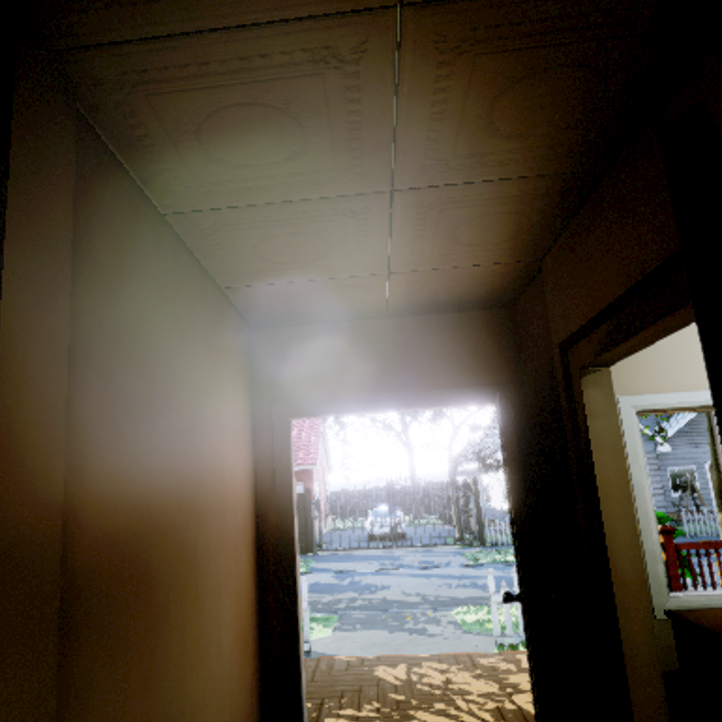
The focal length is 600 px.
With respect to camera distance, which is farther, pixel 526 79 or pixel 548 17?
pixel 526 79

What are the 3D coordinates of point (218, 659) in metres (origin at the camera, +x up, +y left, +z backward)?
(-1.46, 0.71, -2.92)

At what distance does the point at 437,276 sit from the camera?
3.64 m

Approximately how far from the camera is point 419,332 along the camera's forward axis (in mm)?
4365

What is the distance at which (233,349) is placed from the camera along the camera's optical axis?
148 inches

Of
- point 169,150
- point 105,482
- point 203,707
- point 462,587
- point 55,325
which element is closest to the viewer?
point 55,325

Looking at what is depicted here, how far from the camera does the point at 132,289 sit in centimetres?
215

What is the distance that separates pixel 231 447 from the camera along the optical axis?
3.52m

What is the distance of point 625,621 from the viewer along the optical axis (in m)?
2.88

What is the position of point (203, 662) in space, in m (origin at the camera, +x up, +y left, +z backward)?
(-1.36, 0.72, -2.68)

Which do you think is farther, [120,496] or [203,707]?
[203,707]

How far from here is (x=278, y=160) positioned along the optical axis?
2.22 meters

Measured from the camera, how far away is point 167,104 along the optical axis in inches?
72.3

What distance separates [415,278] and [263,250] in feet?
3.37

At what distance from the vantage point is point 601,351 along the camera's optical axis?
2810 mm

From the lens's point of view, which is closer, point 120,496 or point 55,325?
point 55,325

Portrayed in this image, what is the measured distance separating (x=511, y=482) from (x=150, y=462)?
190cm

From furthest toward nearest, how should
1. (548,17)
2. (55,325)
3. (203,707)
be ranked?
(203,707)
(548,17)
(55,325)

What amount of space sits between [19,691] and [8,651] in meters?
0.10

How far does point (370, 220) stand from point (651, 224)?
1.16 meters

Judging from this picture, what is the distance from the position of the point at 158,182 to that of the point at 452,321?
2569mm

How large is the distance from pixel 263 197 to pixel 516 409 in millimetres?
2489

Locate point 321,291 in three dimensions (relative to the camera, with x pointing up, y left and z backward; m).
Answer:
(0.44, 0.26, -3.73)
